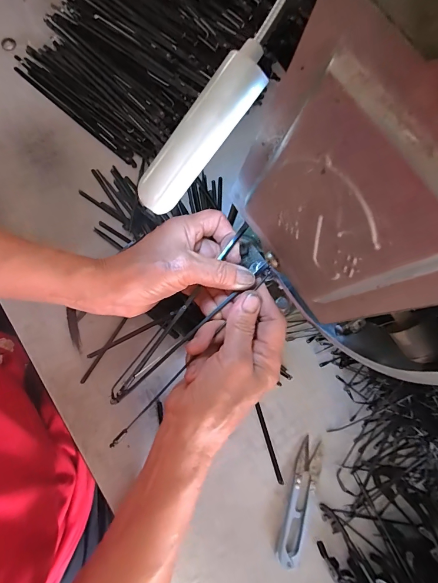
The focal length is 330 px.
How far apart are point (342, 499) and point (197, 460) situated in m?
0.16

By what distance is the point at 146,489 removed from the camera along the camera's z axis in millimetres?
241

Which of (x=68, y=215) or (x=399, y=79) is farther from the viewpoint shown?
(x=68, y=215)

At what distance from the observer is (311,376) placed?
13.24 inches

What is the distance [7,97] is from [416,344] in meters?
0.44

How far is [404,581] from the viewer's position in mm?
298

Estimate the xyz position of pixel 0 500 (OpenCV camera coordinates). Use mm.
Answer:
(-153, 145, 213)

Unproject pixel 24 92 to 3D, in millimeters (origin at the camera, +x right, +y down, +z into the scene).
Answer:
(-225, -230, 335)

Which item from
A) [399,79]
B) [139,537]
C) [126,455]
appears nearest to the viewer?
[399,79]

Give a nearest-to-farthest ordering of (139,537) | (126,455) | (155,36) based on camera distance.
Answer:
(139,537), (126,455), (155,36)

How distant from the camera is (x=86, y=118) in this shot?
336 mm

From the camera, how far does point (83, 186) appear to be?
0.33m

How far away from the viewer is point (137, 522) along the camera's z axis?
9.22 inches

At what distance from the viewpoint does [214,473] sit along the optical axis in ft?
1.00

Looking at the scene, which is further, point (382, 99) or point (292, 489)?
point (292, 489)

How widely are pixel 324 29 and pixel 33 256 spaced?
225mm

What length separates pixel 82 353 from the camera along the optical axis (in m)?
0.30

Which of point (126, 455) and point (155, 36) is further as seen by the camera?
point (155, 36)

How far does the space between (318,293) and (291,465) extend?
21.2 cm

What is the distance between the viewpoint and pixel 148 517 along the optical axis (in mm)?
229

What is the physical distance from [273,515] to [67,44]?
1.693 ft

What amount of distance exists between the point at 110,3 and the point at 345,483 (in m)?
0.52

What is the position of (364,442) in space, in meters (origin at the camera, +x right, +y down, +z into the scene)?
(0.127, 0.137, 0.333)
